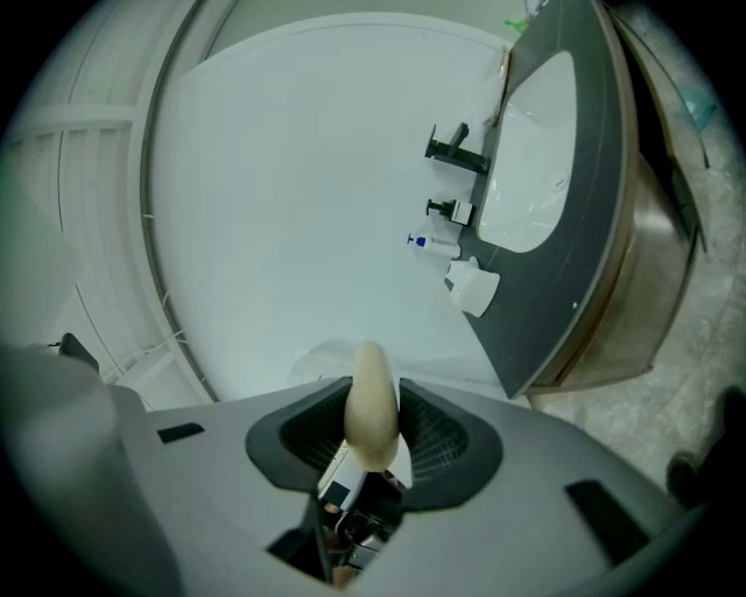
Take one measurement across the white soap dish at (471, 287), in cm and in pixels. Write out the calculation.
Physical span: about 8.7 cm
Edges: (454, 304), (481, 268)
Apparent span = sqrt((481 - 454)^2 + (304 - 268)^2) = 45 px
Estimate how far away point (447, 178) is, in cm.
48.2
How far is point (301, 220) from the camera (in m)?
0.611
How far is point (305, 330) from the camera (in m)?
0.846
